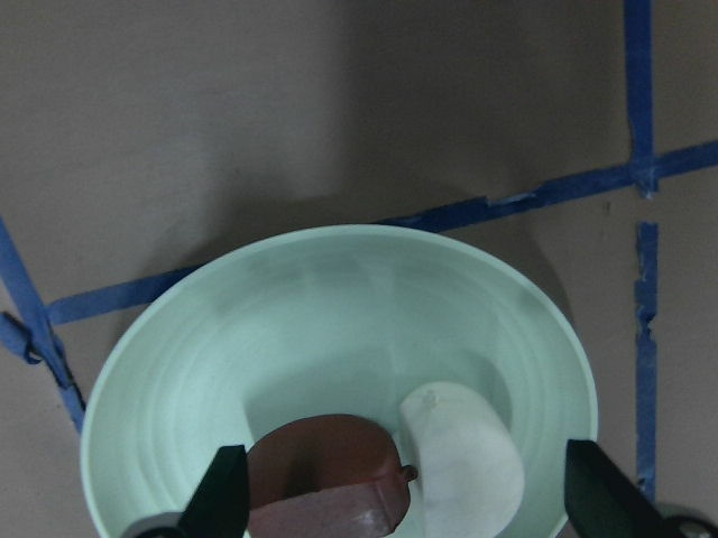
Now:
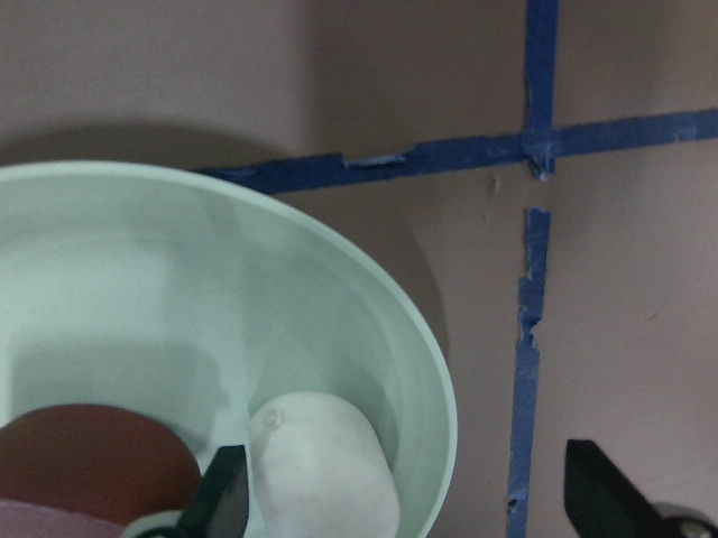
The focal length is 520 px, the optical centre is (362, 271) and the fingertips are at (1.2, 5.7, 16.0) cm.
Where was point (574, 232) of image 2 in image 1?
[681, 238]
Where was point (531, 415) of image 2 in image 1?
[652, 400]
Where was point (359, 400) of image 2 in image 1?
[490, 390]
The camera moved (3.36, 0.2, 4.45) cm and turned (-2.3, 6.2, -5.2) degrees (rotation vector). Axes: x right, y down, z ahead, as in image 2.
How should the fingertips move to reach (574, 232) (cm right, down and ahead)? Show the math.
Same point in image 1: (681, 238)
Lens distortion: small
Without the rotation = (681, 238) rotated by (2.3, -6.2, 5.2) degrees = (611, 245)
Disparity in x = 611 - 574 = 37 px
Pixels from centre = 611 - 362 = 249 px
Depth = (focal length * move right - pixels from centre * move ahead) / disparity = (520 * 3.36 - 249 * 4.45) / 37 = (1747.2 - 1108.05) / 37 = 639.15 / 37 = 17.3 cm
Right of the camera = (x - centre x) * depth / focal length = (574 - 362) * 17.3 / 520 = 7.1 cm
Down from the camera = (y - centre y) * depth / focal length = (232 - 271) * 17.3 / 520 = -1.3 cm
Offset = (right, down, depth) - fingertips = (7.1, -1.3, 17.3) - (1.2, 5.7, 16.0) = (5.9, -7.0, 1.3) cm
Between the fingers? no
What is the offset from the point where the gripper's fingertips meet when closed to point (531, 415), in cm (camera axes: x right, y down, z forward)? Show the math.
Same point in image 1: (652, 400)
Lens distortion: small
Without the rotation = (652, 400) rotated by (2.3, -6.2, 5.2) degrees = (569, 394)
Disparity in x = 569 - 531 = 38 px
Pixels from centre = 569 - 362 = 207 px
Depth = (focal length * move right - pixels from centre * move ahead) / disparity = (520 * 3.36 - 207 * 4.45) / 38 = (1747.2 - 921.15) / 38 = 826.05 / 38 = 21.7 cm
Right of the camera = (x - centre x) * depth / focal length = (531 - 362) * 21.7 / 520 = 7.1 cm
Down from the camera = (y - centre y) * depth / focal length = (415 - 271) * 21.7 / 520 = 6.0 cm
Offset = (right, down, depth) - fingertips = (7.1, 6.0, 21.7) - (1.2, 5.7, 16.0) = (5.9, 0.3, 5.7) cm
Between the fingers? no
